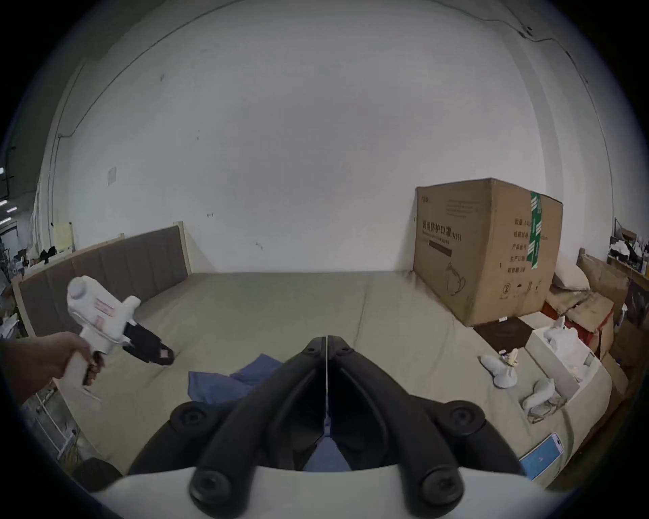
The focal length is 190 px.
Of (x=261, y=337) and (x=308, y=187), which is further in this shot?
(x=308, y=187)

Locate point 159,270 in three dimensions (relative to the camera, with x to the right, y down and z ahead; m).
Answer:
(-0.982, 0.063, 0.863)

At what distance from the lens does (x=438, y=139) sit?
0.859 meters

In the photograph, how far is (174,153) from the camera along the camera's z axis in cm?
95.1

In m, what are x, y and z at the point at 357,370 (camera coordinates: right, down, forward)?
(0.015, 0.049, 0.074)

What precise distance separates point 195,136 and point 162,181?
0.432 metres

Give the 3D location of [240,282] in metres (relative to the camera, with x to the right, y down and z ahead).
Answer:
(-0.459, 0.127, 0.988)

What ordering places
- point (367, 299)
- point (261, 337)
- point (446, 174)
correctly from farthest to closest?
1. point (446, 174)
2. point (367, 299)
3. point (261, 337)

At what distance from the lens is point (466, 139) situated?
0.830 meters

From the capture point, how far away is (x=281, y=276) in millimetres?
1061

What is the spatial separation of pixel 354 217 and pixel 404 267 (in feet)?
1.414

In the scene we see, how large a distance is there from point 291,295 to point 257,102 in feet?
3.718

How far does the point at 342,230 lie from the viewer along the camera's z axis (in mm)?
1067

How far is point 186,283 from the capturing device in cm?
98.1

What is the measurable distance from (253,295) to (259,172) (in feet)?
2.254

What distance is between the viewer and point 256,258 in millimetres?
1140

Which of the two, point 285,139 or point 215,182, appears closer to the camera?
point 285,139

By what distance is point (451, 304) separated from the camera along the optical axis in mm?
642

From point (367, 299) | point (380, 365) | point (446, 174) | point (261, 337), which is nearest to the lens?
point (380, 365)

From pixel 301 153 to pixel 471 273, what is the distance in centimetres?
98.5

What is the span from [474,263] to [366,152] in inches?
30.60

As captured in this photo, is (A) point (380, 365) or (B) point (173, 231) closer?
(A) point (380, 365)

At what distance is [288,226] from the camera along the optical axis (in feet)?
3.525
